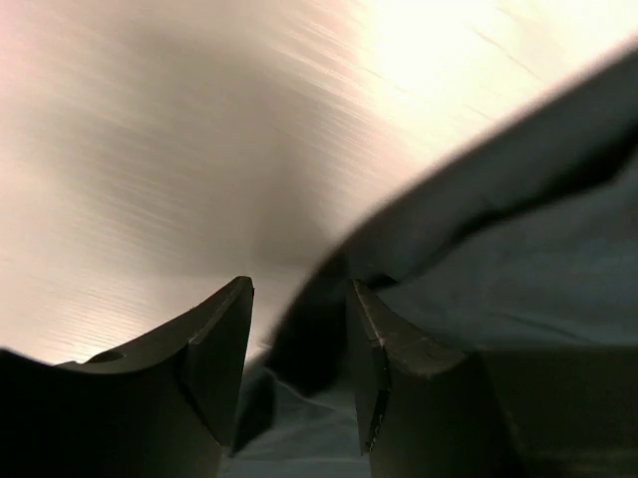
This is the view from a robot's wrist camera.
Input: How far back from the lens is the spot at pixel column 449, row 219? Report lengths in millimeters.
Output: Approximately 145 millimeters.
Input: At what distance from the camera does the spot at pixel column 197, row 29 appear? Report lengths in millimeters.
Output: Approximately 98 millimeters.
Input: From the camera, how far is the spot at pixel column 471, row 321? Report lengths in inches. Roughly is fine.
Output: Approximately 7 inches.
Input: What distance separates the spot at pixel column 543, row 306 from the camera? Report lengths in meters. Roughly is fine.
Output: Approximately 0.18 meters.
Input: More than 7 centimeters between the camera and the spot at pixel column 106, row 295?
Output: Yes.
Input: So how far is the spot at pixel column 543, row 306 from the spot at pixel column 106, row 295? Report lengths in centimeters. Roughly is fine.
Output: Approximately 19 centimeters.
